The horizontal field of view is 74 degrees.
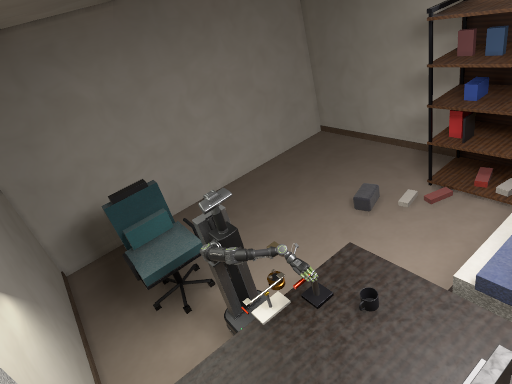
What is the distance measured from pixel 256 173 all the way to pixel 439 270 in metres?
3.05

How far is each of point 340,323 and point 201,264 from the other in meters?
2.21

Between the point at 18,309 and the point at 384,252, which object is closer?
the point at 18,309

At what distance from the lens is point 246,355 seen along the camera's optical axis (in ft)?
6.12

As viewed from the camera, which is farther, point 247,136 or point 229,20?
point 247,136

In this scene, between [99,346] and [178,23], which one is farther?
[178,23]

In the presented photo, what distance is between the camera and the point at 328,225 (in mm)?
3829

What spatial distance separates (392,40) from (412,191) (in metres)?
1.94

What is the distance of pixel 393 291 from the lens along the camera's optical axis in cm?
197.5

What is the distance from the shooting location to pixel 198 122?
472.5cm

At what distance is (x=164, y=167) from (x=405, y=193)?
304.9 cm

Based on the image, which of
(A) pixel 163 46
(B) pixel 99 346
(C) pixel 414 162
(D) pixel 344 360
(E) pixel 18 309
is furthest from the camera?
(C) pixel 414 162

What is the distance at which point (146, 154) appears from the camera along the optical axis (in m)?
4.43

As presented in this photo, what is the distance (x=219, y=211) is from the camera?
2181 millimetres

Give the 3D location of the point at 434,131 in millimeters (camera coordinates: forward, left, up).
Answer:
(4425, -2315, 785)

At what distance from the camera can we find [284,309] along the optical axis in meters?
2.06

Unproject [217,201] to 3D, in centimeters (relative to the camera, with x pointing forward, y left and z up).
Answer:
(208.7, 23.5, -5.8)

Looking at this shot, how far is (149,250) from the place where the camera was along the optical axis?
324.6 cm

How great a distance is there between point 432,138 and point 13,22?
4224 mm

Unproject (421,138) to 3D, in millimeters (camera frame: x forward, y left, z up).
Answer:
(4627, -2244, 725)

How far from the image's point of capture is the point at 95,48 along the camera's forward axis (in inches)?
148.15

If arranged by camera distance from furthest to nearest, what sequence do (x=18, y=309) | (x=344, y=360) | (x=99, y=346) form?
(x=99, y=346), (x=18, y=309), (x=344, y=360)

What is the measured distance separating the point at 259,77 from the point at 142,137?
6.428ft
